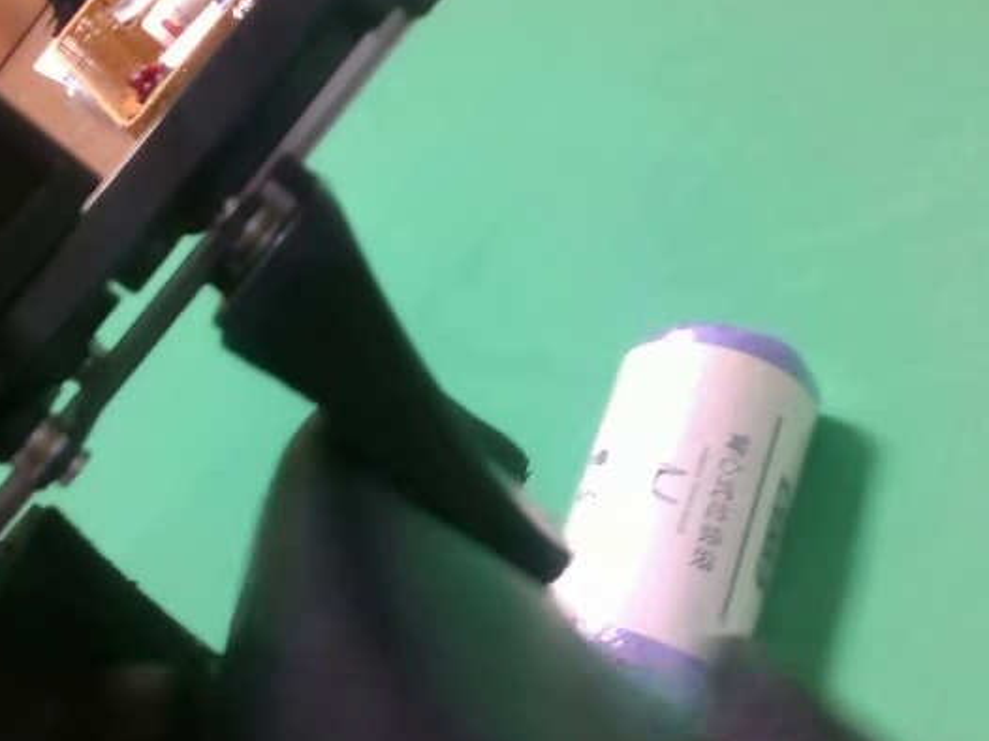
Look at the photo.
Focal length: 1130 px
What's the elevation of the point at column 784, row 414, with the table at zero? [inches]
1.5
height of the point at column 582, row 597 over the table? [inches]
2.2
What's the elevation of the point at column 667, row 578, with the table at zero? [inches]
2.0
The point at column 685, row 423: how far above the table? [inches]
2.2
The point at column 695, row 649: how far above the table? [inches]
1.6
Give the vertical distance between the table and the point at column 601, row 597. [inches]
2.2
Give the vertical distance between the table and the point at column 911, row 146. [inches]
0.0
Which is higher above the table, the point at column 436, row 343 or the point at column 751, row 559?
point at column 751, row 559
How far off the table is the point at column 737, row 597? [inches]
1.3
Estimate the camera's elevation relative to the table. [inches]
13.1
